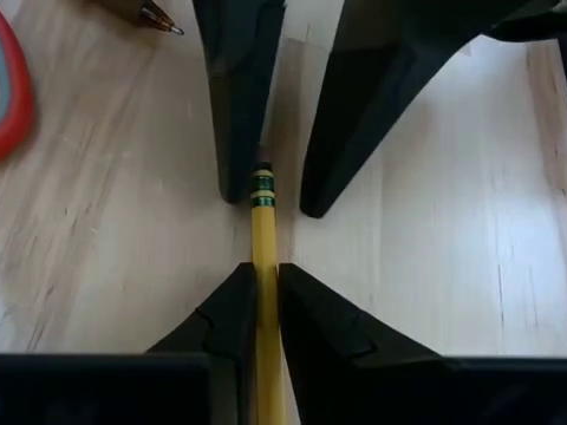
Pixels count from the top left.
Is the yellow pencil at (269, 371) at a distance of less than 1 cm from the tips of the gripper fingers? No.
